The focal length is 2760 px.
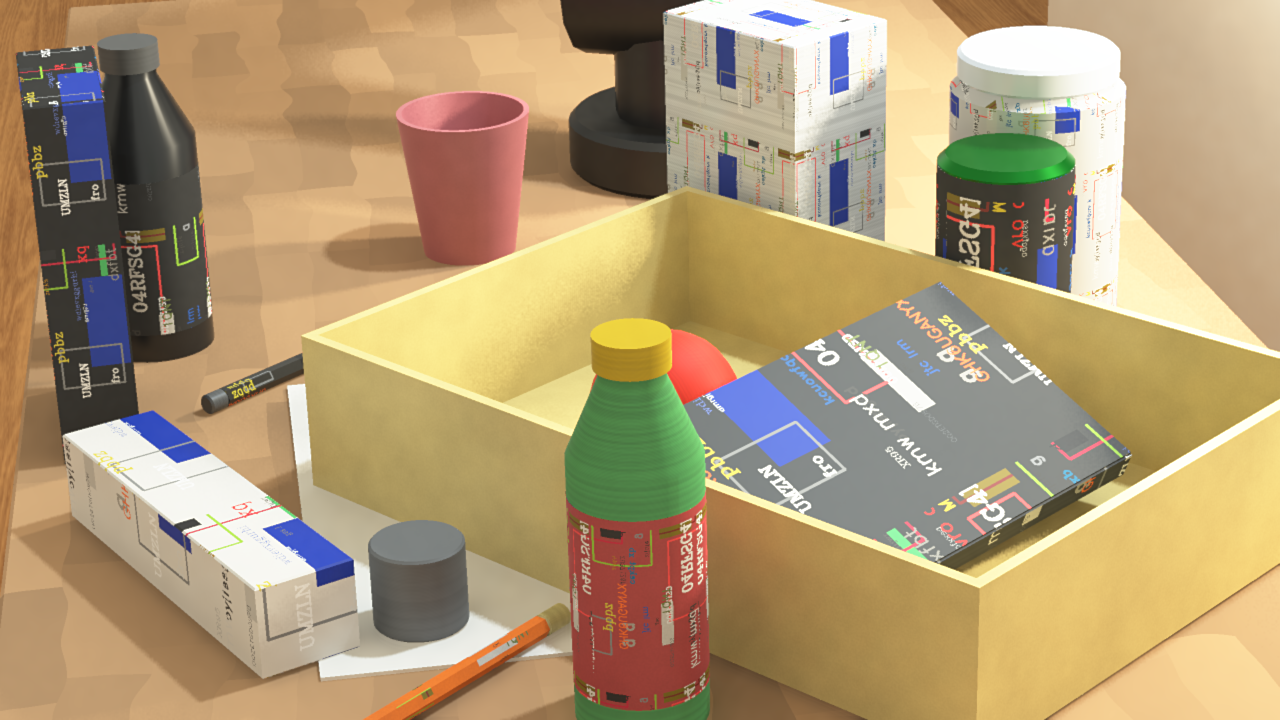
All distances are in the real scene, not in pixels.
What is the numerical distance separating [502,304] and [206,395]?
155 mm

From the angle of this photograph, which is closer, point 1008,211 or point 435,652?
point 435,652

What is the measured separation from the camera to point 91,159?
1258 mm

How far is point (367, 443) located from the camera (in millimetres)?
1241

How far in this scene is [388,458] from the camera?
123.4cm

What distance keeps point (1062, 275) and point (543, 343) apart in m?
0.256

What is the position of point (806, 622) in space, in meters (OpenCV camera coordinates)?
(0.065, 0.102, 1.078)

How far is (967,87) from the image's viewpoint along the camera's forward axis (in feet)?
4.497

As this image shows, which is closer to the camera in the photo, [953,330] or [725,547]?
[725,547]

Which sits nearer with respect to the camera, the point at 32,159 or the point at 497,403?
the point at 497,403

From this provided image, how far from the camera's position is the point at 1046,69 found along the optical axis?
1343 millimetres

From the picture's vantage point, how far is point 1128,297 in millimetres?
1471

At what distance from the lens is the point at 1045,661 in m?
1.057

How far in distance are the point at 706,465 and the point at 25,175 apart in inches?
116.42

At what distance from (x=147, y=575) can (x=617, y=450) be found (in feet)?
0.902

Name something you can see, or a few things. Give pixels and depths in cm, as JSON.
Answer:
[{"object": "pencil", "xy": [253, 384], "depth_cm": 137.7}, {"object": "cylinder", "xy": [418, 581], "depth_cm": 112.6}]

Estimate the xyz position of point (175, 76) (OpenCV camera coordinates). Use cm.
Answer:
(-31.8, -19.4, 189.0)

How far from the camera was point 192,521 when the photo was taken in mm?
1154
